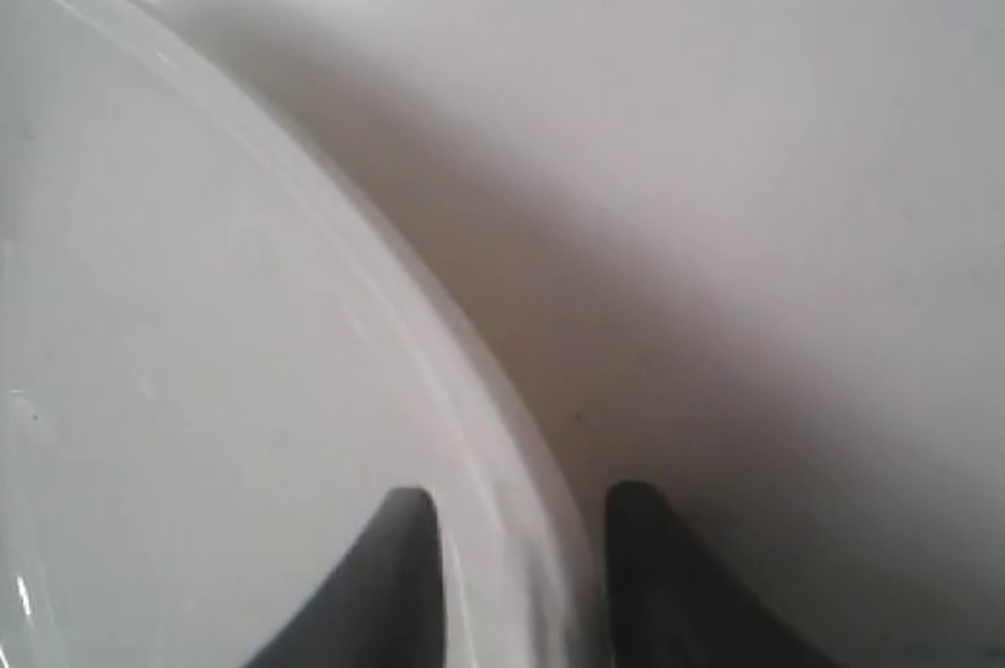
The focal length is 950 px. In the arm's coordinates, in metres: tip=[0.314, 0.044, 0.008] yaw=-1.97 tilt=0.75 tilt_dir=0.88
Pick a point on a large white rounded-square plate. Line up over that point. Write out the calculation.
Large white rounded-square plate: pixel (180, 419)
Going straight down, the gripper lands at: (586, 588)
Offset right in the image ≈ -0.102 m
Offset up in the image ≈ 0.007 m
Image right, in the arm's axes = (cos(yaw), sin(yaw)) = (cos(-1.97), sin(-1.97)) = (-0.389, -0.921)
Image up, in the arm's axes = (-sin(yaw), cos(yaw)) = (0.921, -0.389)
Move = offset right × image right + offset up × image up = -0.102 × (-0.389, -0.921) + 0.007 × (0.921, -0.389) = (0.046, 0.091) m
New position = tip + move = (0.314, 0.044) + (0.046, 0.091) = (0.360, 0.135) m
Distance to move = √(0.046² + 0.091²) = 0.102 m
Lined up to begin with (within 0.02 m)? 0.102 ≥ 0.02, so no
